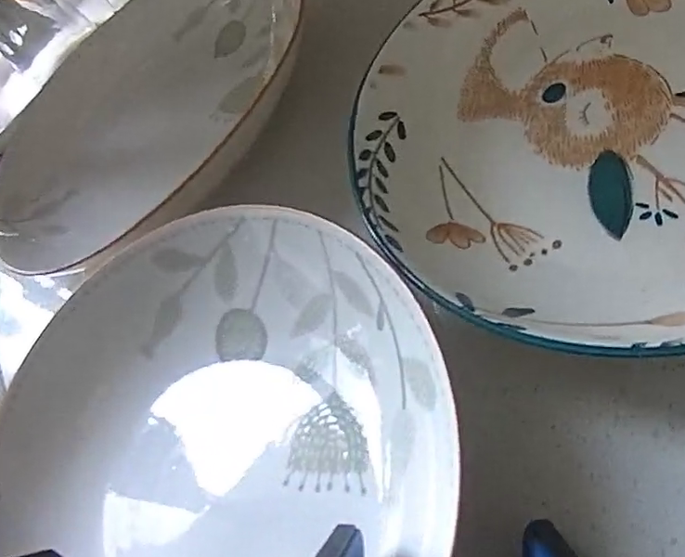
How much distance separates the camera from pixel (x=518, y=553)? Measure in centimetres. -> I'd estimate 16.2 cm.
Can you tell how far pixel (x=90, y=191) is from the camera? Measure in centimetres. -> Estimated at 33.1 cm.
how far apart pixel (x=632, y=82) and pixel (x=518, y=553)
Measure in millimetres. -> I get 155 mm.
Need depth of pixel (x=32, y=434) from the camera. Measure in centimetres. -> Roughly 23.3 cm from the viewpoint.
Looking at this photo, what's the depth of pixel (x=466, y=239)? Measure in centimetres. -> Depth: 20.5 cm.
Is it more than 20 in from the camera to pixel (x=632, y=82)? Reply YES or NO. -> NO
